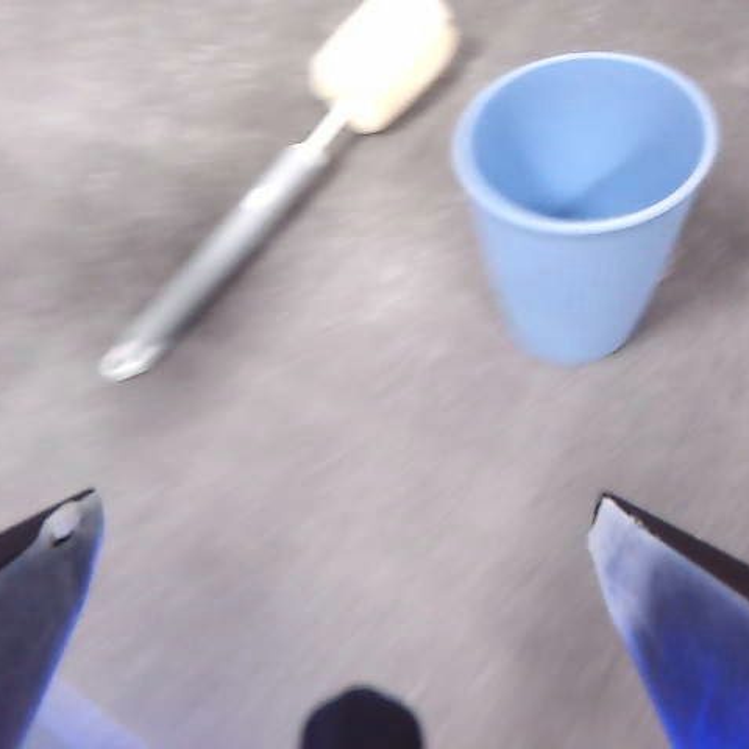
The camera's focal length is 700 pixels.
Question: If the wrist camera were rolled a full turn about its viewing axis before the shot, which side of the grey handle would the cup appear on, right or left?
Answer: Right.

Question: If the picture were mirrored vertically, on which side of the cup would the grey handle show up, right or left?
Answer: Left.

